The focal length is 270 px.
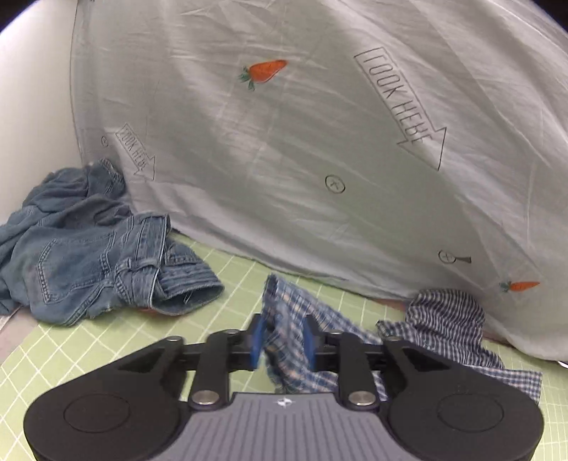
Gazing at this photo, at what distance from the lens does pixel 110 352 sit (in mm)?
251

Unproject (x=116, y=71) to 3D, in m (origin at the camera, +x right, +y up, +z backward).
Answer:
(-0.320, 0.355, -0.331)

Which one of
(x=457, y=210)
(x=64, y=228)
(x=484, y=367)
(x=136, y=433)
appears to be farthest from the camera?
(x=64, y=228)

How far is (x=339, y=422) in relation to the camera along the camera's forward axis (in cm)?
5.2

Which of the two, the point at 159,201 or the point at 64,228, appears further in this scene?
the point at 159,201

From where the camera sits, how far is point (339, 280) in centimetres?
41.0

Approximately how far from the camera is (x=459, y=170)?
0.775ft

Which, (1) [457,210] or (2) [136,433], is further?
(1) [457,210]

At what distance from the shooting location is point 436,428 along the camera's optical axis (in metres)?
0.043

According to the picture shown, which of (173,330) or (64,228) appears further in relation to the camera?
(64,228)

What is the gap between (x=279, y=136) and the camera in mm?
325

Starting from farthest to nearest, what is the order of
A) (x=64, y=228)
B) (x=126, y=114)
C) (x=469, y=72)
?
1. (x=126, y=114)
2. (x=64, y=228)
3. (x=469, y=72)

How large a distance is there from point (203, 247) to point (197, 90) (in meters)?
0.260

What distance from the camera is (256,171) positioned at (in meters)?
0.368

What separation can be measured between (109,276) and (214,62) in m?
0.324

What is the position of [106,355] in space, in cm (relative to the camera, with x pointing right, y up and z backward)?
(-21.2, -11.6, -24.7)

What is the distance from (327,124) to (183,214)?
0.306 metres

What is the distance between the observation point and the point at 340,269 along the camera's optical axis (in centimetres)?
41.0

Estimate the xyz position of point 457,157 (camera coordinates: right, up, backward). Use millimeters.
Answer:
(189, 111, -229)

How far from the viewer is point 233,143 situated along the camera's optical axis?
0.351m

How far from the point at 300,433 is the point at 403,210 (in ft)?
1.038

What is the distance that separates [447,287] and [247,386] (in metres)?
0.329

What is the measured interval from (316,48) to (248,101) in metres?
0.120
